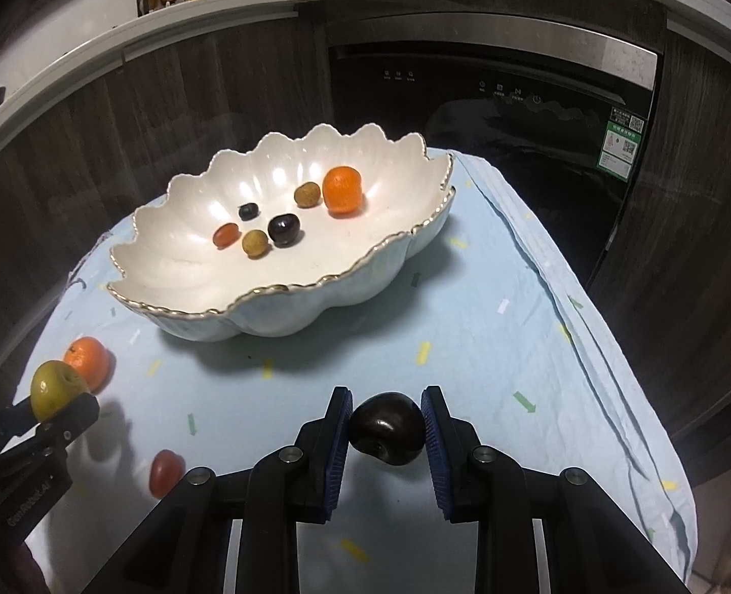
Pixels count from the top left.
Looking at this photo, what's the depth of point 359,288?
16.0 cm

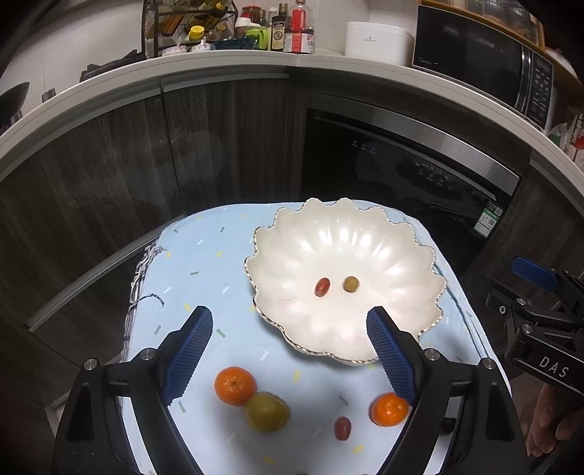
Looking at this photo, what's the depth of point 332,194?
68.1 cm

